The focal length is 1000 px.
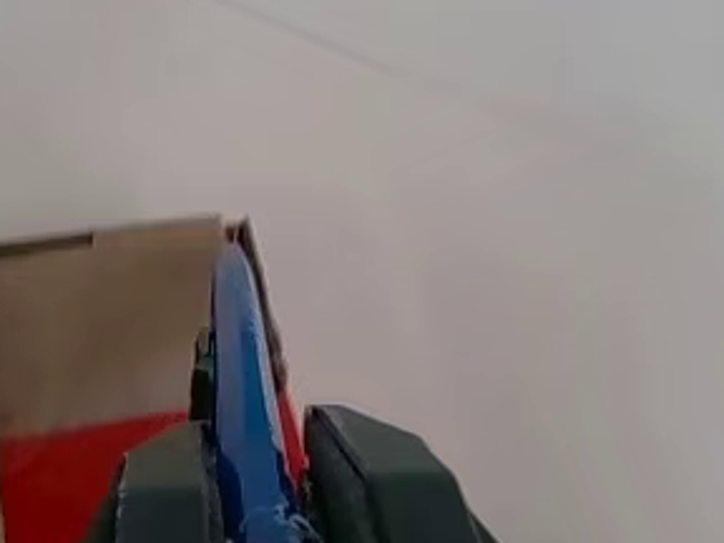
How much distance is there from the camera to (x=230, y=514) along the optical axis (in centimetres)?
7.7

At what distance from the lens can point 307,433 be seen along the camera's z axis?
0.091m

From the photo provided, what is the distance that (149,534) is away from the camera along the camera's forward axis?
0.069 meters

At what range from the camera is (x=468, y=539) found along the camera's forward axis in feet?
0.233

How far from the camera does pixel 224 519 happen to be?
0.076 m

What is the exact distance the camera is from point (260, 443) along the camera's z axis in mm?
86

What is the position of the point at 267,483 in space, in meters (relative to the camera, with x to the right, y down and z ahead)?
(-0.008, 0.017, 0.080)

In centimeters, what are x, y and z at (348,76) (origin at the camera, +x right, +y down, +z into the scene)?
(-0.6, -6.5, 34.5)

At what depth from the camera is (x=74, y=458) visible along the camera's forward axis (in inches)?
6.21

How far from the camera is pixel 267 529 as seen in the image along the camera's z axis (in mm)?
75

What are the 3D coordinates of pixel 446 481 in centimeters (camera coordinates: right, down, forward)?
(0.6, 1.6, 7.7)

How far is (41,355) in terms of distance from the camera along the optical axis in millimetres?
171
